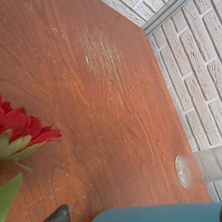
Operator: Which has the larger distance to the camera, the point at (192, 77) or the point at (42, 172)?
Robot: the point at (192, 77)
Operator: Give me the depth of the point at (0, 173).
Robot: 18.2 centimeters
Operator: Straight-line distance, the point at (192, 77) to the point at (0, 173)?
Robot: 58.3 centimeters
